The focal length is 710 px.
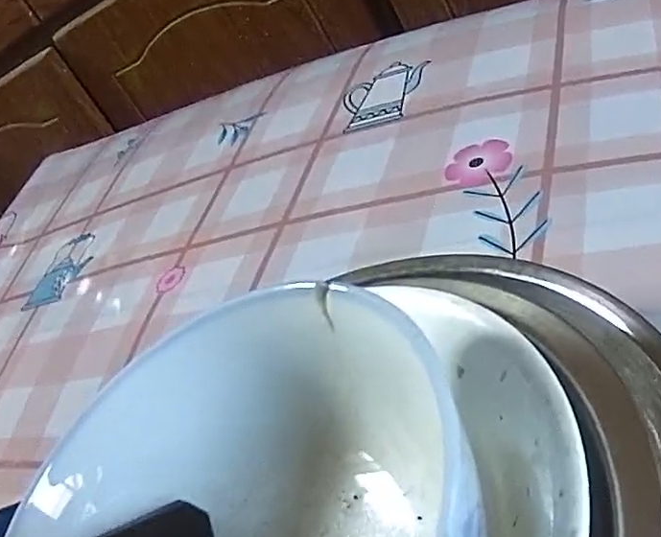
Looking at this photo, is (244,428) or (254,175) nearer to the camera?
(244,428)

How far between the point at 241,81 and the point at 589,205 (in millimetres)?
481

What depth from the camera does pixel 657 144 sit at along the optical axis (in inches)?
9.12

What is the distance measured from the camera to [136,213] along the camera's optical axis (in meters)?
0.401

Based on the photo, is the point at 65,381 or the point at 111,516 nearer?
the point at 111,516

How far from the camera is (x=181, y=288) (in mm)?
317

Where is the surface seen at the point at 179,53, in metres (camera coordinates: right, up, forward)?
(-0.144, 0.204, 0.642)

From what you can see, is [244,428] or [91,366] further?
[91,366]

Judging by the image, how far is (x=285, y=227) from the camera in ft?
1.005

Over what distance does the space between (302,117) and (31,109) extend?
49.9 cm

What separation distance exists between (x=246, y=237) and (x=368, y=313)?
7.97 inches

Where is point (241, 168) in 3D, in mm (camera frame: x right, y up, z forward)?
(-47, 53, 370)

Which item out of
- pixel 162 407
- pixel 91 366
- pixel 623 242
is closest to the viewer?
pixel 162 407

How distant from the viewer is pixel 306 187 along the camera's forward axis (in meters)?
0.322

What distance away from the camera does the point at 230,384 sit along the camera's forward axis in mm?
145

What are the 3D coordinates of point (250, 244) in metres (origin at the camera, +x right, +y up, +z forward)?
(-0.035, 0.011, 0.313)

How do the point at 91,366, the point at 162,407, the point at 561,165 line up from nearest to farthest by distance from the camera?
the point at 162,407 → the point at 561,165 → the point at 91,366

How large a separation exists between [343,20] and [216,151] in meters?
0.232

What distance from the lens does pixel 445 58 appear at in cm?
34.6

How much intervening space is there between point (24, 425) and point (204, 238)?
0.406ft

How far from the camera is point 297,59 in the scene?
2.019 ft

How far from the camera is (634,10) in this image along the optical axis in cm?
30.2

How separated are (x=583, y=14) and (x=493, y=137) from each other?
3.94 inches
